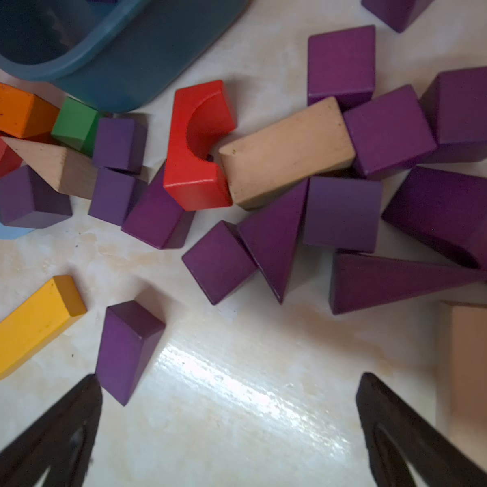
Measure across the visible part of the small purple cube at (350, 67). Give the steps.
Real size: about 2.9 cm
Edges: (308, 67), (375, 67)
Size in pixels = 375 - 308 = 67 px
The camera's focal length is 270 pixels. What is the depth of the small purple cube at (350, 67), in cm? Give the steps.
Depth = focal length * real size / size in pixels = 270 * 2.9 / 67 = 11.7 cm
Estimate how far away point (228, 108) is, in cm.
15.3
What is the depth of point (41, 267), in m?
0.20
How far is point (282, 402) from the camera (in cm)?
15.0
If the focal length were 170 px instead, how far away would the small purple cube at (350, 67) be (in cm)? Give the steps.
Depth = focal length * real size / size in pixels = 170 * 2.9 / 67 = 7.4 cm
